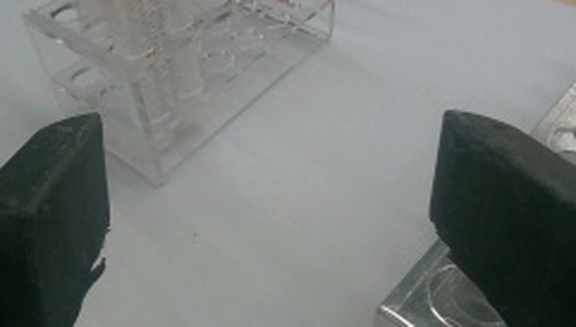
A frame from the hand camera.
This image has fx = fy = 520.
Q1. What is the depth value of the spot at column 197, row 149?
A1. 0.273 m

Q2. Please report the distance between the lens and the spot at column 304, row 325.
A2. 0.209 m

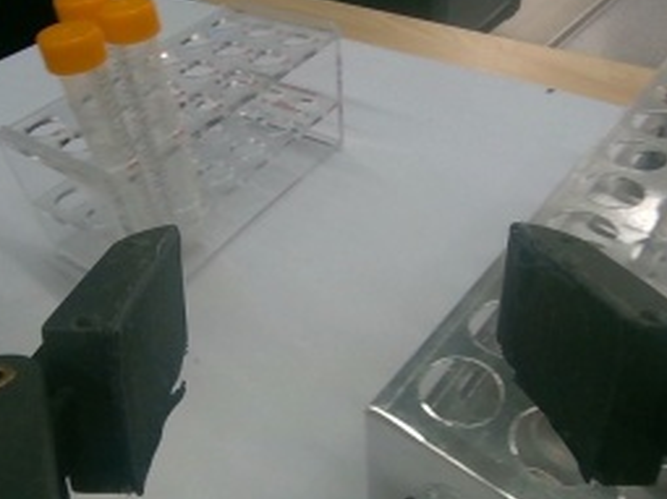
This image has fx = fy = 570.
Q3. What is the depth value of the spot at column 482, row 131?
A3. 0.348 m

Q4. Please report the distance between the lens and the spot at column 100, row 84.
A4. 0.198 m

